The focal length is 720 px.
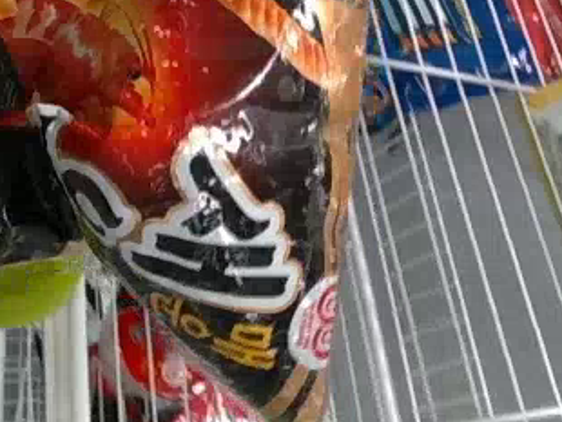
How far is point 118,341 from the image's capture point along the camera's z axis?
69.1 cm

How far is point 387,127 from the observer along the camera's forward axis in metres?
0.464

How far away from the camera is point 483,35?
444 mm

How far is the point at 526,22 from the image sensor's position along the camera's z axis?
45.1 cm

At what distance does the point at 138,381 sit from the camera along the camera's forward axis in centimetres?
68.4

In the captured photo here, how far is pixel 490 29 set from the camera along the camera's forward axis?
446mm
